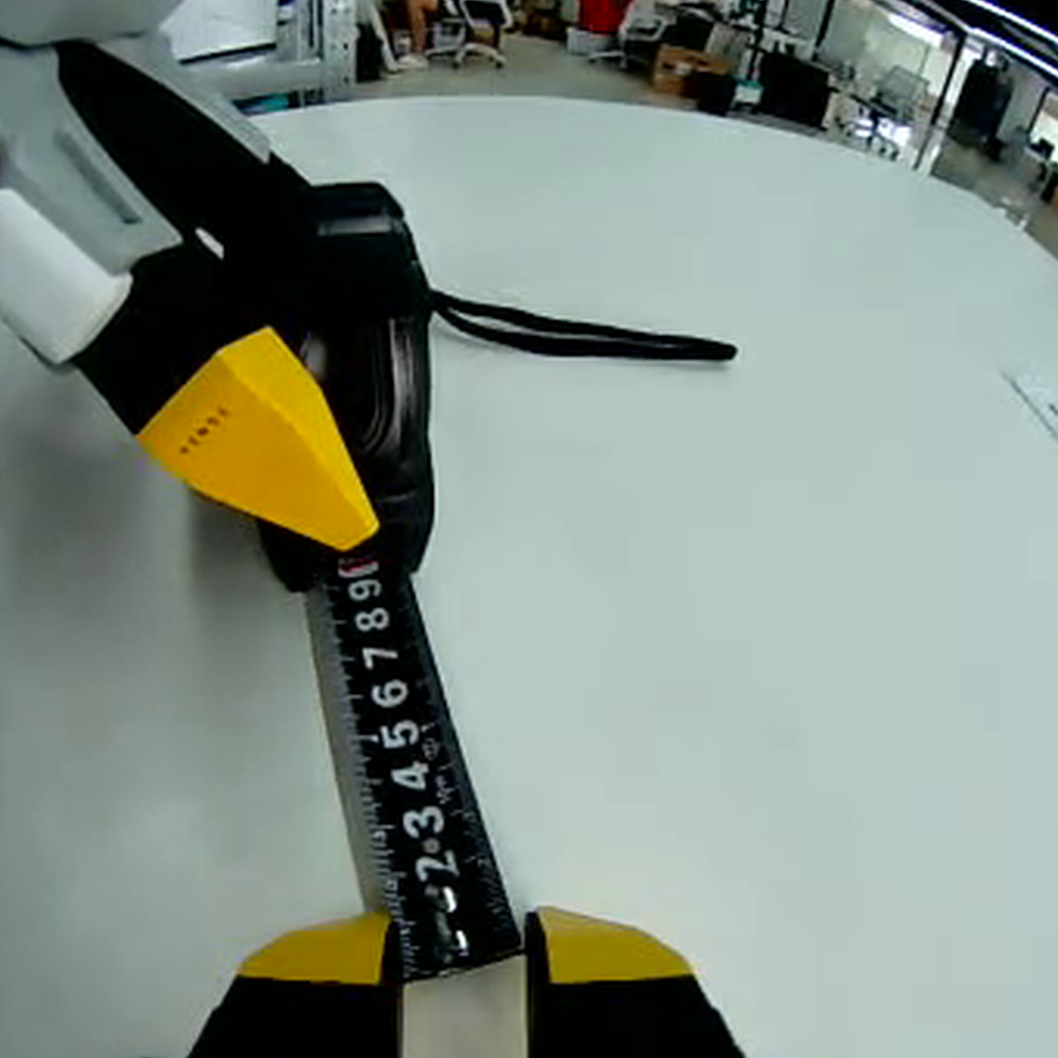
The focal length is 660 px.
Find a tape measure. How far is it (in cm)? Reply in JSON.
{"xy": [407, 792], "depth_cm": 12.7}
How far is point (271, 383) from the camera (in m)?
0.11
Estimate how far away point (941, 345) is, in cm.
27.7
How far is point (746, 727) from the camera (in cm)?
15.1
